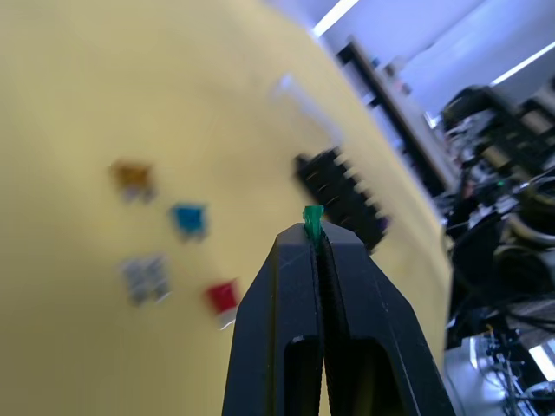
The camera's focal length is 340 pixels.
the teal fuse seen at (312,216) or the spot at pixel (125,303) nearer to camera

The teal fuse seen at (312,216)

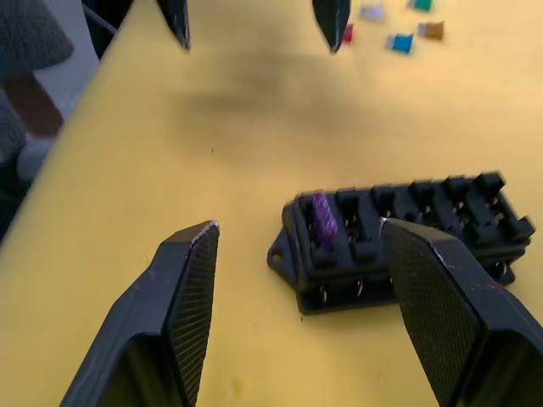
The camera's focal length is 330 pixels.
the spot at pixel (422,64) or the purple fuse seen at (323,219) nearer to camera

The purple fuse seen at (323,219)

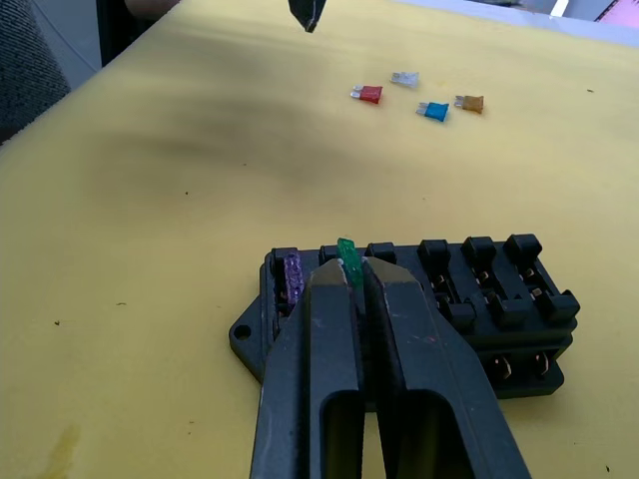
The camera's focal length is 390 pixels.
the spot at pixel (493,98) or the spot at pixel (574,428) nearer to camera

The spot at pixel (574,428)

